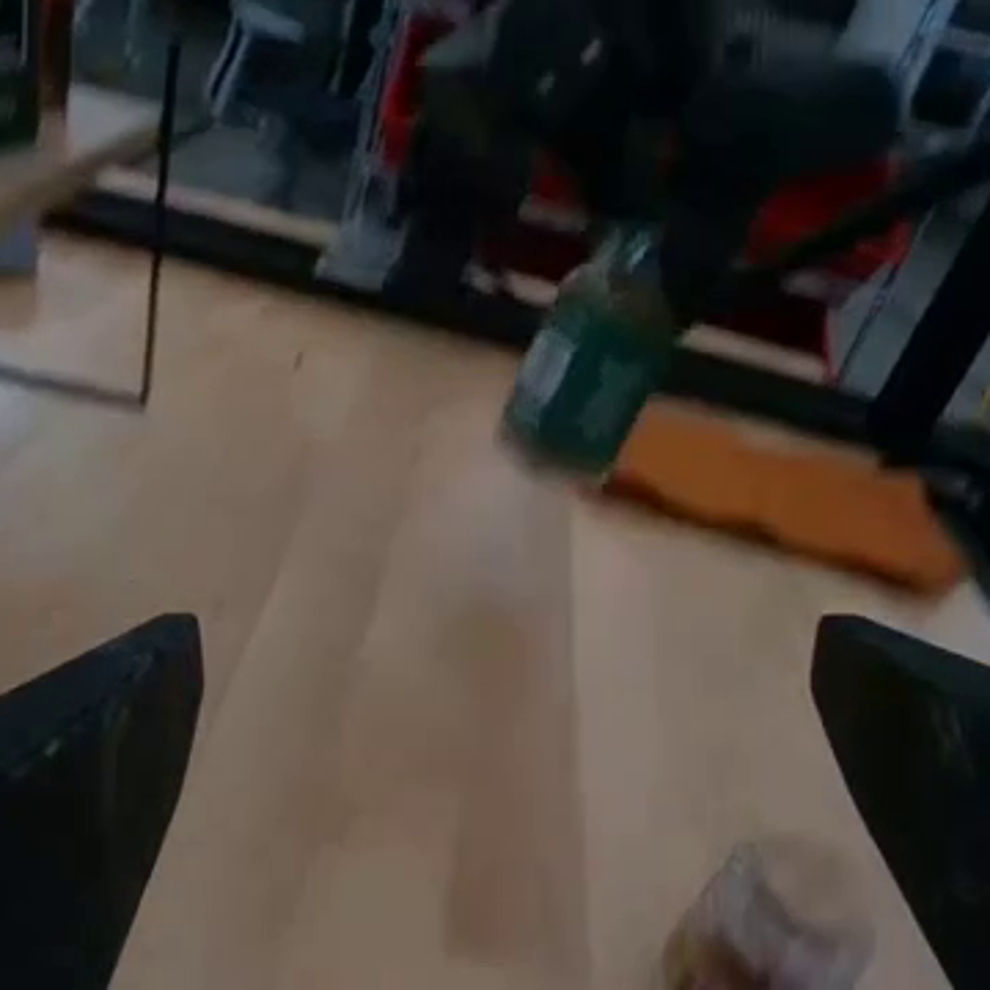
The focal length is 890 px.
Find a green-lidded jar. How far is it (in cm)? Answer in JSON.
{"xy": [606, 339], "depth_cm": 35.1}
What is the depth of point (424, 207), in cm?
62.7
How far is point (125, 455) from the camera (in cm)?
42.9
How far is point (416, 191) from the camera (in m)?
0.622
